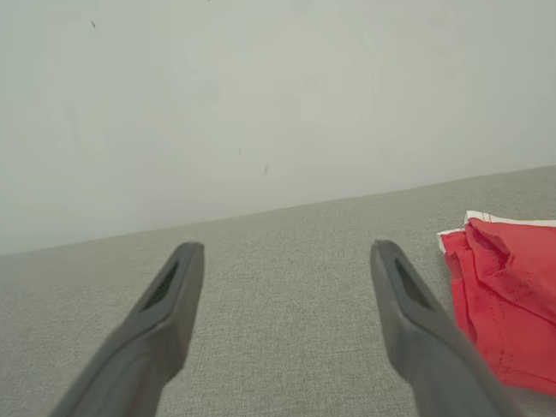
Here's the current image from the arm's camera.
Operator: Out of point (242, 228) and point (10, 178), which one is the farther away?
Robot: point (10, 178)
Operator: Does the camera see point (346, 245) at a greater distance than point (140, 127)? Write 1 for yes and 0 for no.
Robot: 0
Operator: Depth to point (41, 98), please.
Robot: roughly 60.7 cm
Operator: Depth of point (507, 134) from the viewer?
Robot: roughly 57.7 cm
Operator: how far away is point (267, 63) from the camera in this shot
Robot: roughly 56.2 cm
Operator: How far does point (10, 178) sit from point (140, 127)?
Robot: roughly 23.4 cm
